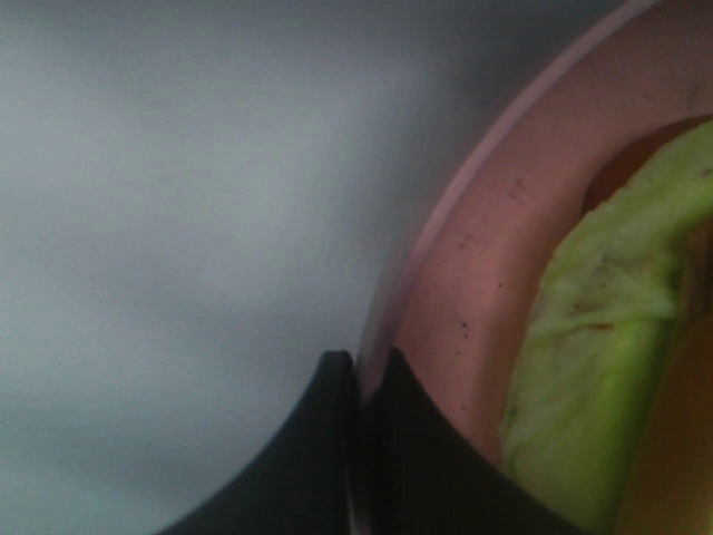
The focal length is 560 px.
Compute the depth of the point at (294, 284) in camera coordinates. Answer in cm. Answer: 21.0 cm.
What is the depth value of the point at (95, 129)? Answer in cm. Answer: 17.7 cm.
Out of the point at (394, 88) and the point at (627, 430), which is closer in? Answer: The point at (627, 430).
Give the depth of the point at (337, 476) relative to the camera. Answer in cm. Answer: 7.4 cm.
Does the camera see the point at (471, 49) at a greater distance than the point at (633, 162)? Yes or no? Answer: Yes.
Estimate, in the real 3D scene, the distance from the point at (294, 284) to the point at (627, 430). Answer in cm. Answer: 12.4 cm.
